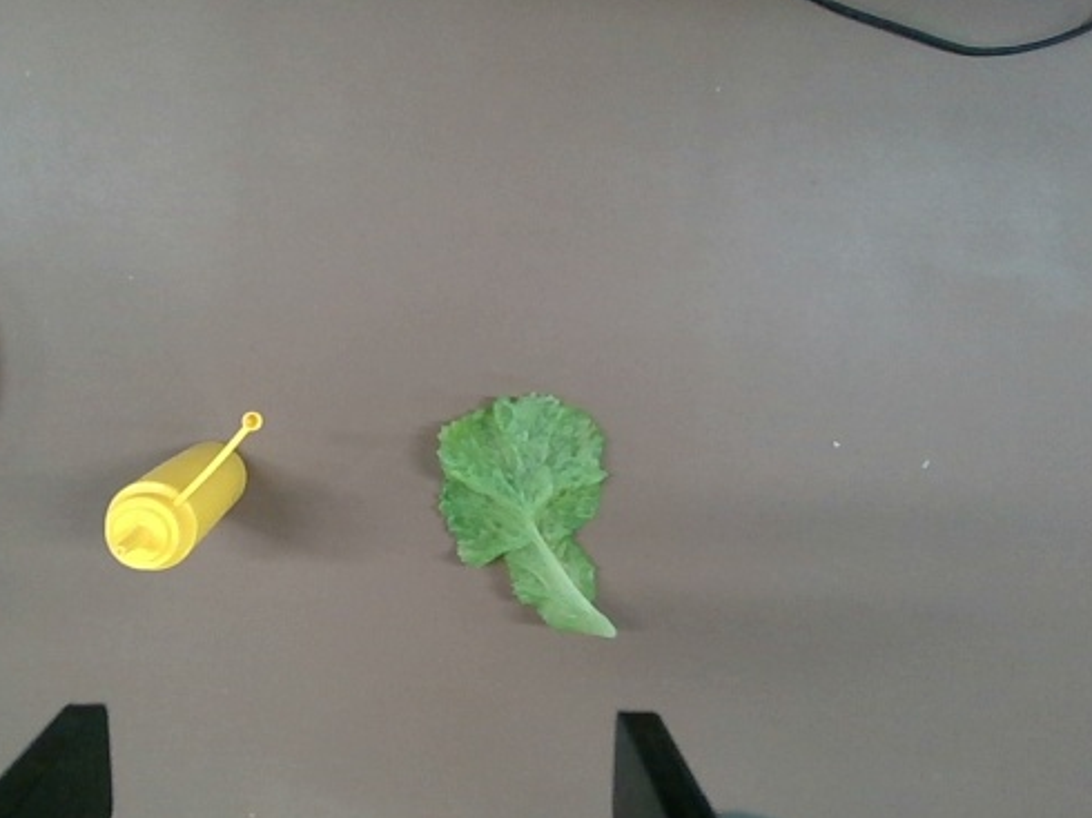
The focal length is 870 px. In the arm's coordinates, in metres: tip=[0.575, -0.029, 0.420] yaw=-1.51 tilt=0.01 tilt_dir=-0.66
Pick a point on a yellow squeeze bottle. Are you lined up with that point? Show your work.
Yellow squeeze bottle: at (170, 507)
Where the gripper would land: (402, 435)
Offset right in the image ≈ -0.116 m
Offset up in the image ≈ -0.015 m
Image right, in the arm's axes = (cos(yaw), sin(yaw)) = (cos(-1.51), sin(-1.51)) = (0.061, -0.998)
Image up, in the arm's axes = (-sin(yaw), cos(yaw)) = (0.998, 0.061)
Move = offset right × image right + offset up × image up = -0.116 × (0.061, -0.998) + (-0.015) × (0.998, 0.061) = (-0.022, 0.115) m
New position = tip + move = (0.575, -0.029) + (-0.022, 0.115) = (0.553, 0.086) m
Length of the move = √((-0.022)² + 0.115²) = 0.117 m
Lined up (within 0.02 m)? 0.117 ≥ 0.02, so no
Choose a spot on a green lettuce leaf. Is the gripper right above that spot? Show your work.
Green lettuce leaf: at (522, 469)
Where the gripper would land: (402, 435)
Offset right in the image ≈ 0.079 m
Offset up in the image ≈ -0.020 m
Image right, in the arm's axes = (cos(yaw), sin(yaw)) = (cos(-1.51), sin(-1.51)) = (0.061, -0.998)
Image up, in the arm's axes = (-sin(yaw), cos(yaw)) = (0.998, 0.061)
Move = offset right × image right + offset up × image up = 0.079 × (0.061, -0.998) + (-0.020) × (0.998, 0.061) = (-0.015, -0.080) m
New position = tip + move = (0.575, -0.029) + (-0.015, -0.080) = (0.560, -0.109) m
Length of the move = √((-0.015)² + (-0.080)²) = 0.081 m
Lined up (within 0.02 m)? 0.081 ≥ 0.02, so no
